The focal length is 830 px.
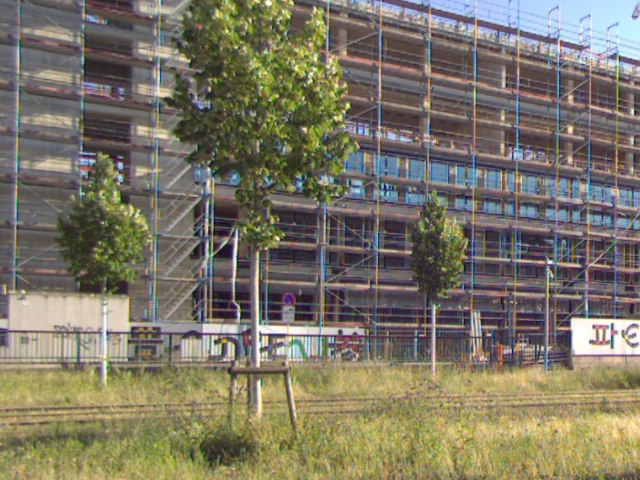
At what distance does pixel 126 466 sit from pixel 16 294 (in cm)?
3103

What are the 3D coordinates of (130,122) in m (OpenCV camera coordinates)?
(-8.97, -5.48, 45.33)

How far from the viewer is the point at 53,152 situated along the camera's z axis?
44.0 metres

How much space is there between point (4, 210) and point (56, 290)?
7.20m

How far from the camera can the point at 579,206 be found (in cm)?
5443

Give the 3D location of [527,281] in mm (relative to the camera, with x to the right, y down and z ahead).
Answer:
(13369, 2455, 52512)

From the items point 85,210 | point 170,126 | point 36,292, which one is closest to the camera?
point 170,126

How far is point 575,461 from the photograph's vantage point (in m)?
7.61

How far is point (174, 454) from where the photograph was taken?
367 inches

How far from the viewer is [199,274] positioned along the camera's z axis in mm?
43564

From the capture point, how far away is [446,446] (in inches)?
369

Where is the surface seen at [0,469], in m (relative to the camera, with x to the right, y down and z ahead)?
(-2.90, 2.09, 8.48)

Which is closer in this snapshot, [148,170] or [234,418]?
[234,418]

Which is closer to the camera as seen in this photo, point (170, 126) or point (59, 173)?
point (170, 126)

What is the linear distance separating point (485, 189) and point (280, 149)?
42948 millimetres

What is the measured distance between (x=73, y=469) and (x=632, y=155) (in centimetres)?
6213

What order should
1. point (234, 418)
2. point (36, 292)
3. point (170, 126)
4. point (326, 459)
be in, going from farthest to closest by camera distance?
1. point (36, 292)
2. point (170, 126)
3. point (234, 418)
4. point (326, 459)

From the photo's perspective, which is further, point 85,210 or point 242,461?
point 85,210

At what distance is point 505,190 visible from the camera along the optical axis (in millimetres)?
51481

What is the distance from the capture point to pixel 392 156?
164 feet

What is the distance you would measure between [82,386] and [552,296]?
38.6 metres

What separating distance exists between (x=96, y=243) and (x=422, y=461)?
17131mm

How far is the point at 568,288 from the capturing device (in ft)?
175
